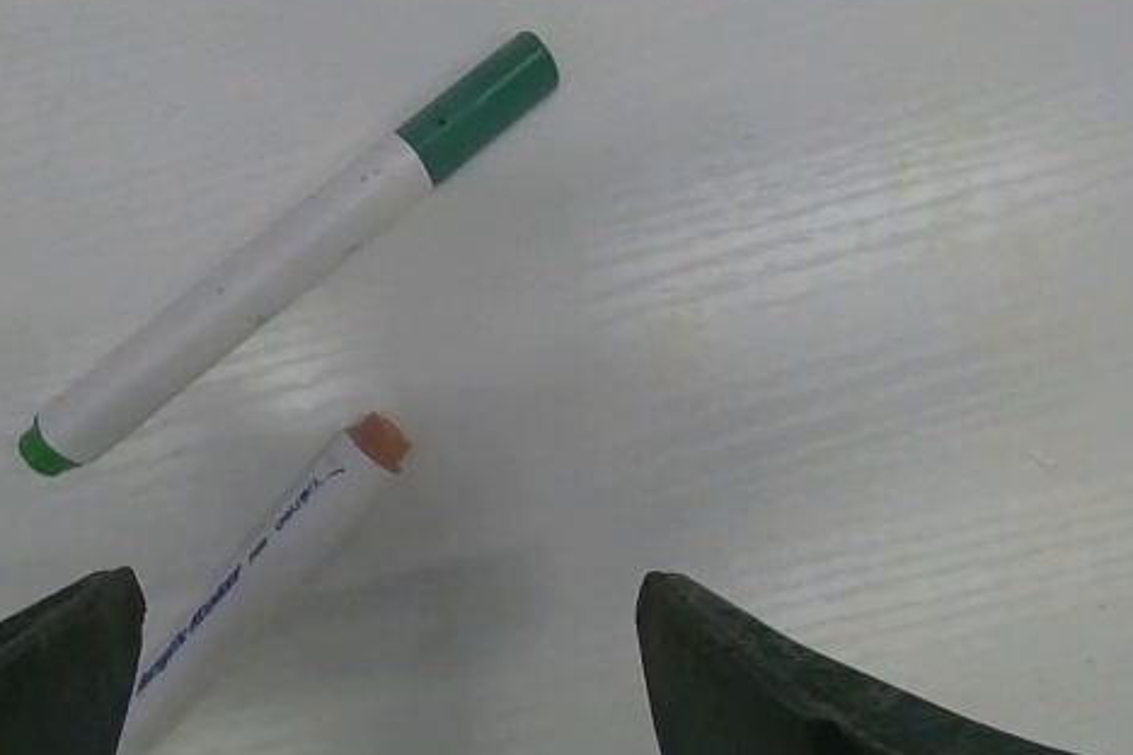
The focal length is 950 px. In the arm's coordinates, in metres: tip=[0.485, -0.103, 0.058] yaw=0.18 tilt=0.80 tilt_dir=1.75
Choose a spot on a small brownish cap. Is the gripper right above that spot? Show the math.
Small brownish cap: pixel (383, 444)
Where the gripper would land: (395, 545)
Error right in the picture ≈ -0.002 m
Error up in the picture ≈ 0.021 m
Picture right, in the arm's axes = (cos(yaw), sin(yaw)) = (cos(0.18), sin(0.18)) = (0.984, 0.179)
Picture up, in the arm's axes = (-sin(yaw), cos(yaw)) = (-0.179, 0.984)
Move = error right · picture right + error up · picture up = -0.002 · (0.984, 0.179) + 0.021 · (-0.179, 0.984) = (-0.006, 0.020) m
Target = tip + move = (0.485, -0.103) + (-0.006, 0.020) = (0.479, -0.083) m
Length of the move = √((-0.006)² + 0.020²) = 0.021 m
Lined up (within 0.02 m)? 0.021 ≥ 0.02, so no
